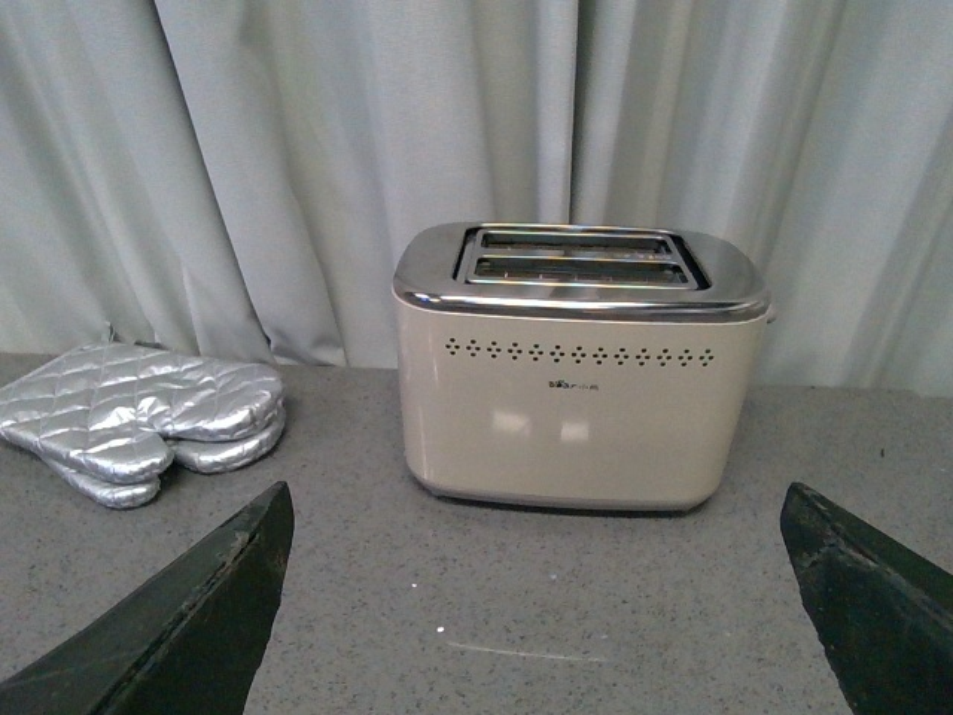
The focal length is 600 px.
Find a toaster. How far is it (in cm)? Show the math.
Position in the image: (577, 361)
Endpoints: (399, 360), (751, 373)
Size in the image = √((751 − 399)² + (373 − 360)²) = 352 px
True size ≈ 23.4 cm
Distance from the camera = focal length × true size / size in the image = 600 × 23.4 / 352 = 39.9 cm
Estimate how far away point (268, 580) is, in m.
0.089
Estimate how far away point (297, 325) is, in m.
0.621
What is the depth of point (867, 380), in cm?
63.8
